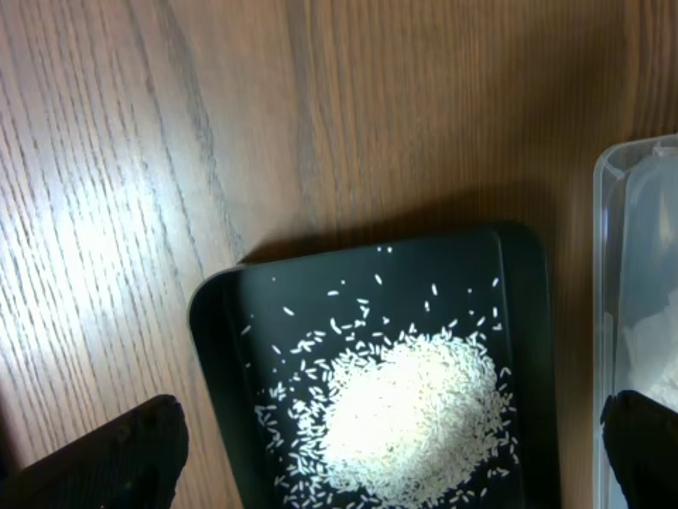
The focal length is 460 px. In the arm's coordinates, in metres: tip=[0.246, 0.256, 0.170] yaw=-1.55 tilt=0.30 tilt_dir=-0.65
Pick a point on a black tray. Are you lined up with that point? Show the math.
Black tray: at (455, 262)
Where the gripper would land: (333, 244)
Gap right in the image: about 0.074 m
Gap up in the image: about -0.013 m
Image right, in the arm's axes = (cos(yaw), sin(yaw)) = (cos(-1.55), sin(-1.55)) = (0.021, -1.000)
Image up, in the arm's axes = (-sin(yaw), cos(yaw)) = (1.000, 0.021)
Move = gap right * image right + gap up * image up = 0.074 * (0.021, -1.000) + (-0.013) * (1.000, 0.021) = (-0.011, -0.074) m
Goal = tip + move = (0.246, 0.256) + (-0.011, -0.074) = (0.235, 0.182) m
Distance to move = sqrt((-0.011)^2 + (-0.074)^2) = 0.075 m
Lined up (within 0.02 m)? 0.075 >= 0.02, so no
